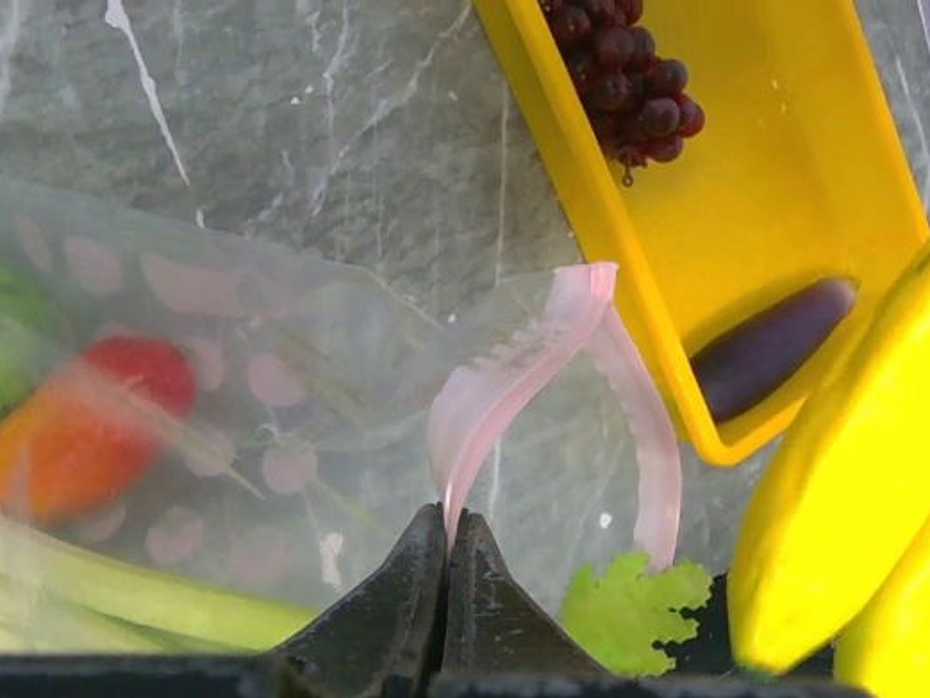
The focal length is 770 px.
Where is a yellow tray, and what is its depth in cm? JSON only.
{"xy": [782, 206], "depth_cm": 55.7}
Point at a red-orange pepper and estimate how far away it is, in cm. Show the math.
Position in the image: (72, 447)
Edge pixels: (5, 510), (178, 349)
Size in the image = √((178 - 5)² + (510 - 349)²) = 236 px
Physical size ≈ 10.8 cm
Distance from the camera = focal length × physical size / size in the image = 770 × 10.8 / 236 = 35.2 cm
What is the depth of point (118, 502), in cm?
35.4
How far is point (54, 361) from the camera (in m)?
0.352
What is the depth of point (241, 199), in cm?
40.2
